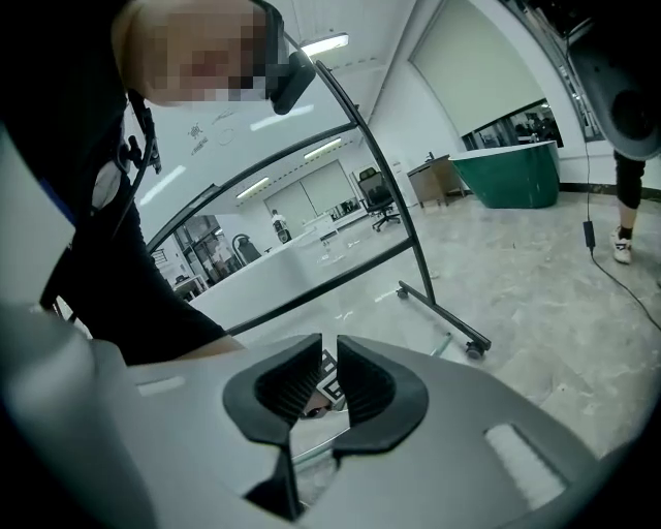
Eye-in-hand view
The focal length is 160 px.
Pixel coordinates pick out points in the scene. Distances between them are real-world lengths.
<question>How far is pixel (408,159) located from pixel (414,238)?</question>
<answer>About 3.5 m.</answer>
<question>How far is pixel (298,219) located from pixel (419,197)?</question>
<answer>About 4.1 m.</answer>
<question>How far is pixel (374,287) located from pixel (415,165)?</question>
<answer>About 3.2 m.</answer>
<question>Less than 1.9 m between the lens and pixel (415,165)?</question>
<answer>No.</answer>
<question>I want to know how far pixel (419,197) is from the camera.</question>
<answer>About 2.7 m.</answer>
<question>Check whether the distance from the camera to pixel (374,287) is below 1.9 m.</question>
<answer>Yes.</answer>
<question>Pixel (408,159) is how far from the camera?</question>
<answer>About 2.9 m.</answer>
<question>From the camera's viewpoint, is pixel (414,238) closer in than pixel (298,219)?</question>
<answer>Yes.</answer>
